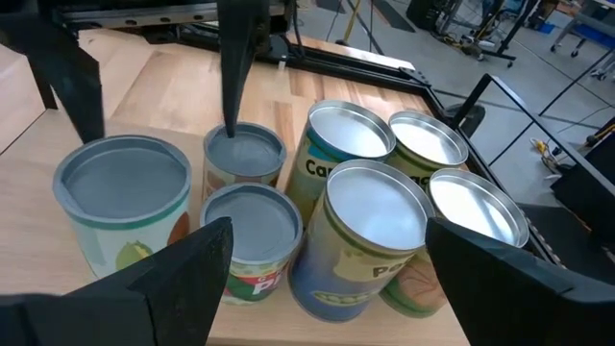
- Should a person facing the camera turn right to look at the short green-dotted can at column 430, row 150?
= no
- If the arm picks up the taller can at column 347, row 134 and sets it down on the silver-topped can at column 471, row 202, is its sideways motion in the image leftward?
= no
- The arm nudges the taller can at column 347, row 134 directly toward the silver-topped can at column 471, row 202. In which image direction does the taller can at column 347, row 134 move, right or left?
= right
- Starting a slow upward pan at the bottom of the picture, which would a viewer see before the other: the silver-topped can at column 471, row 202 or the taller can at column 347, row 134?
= the silver-topped can
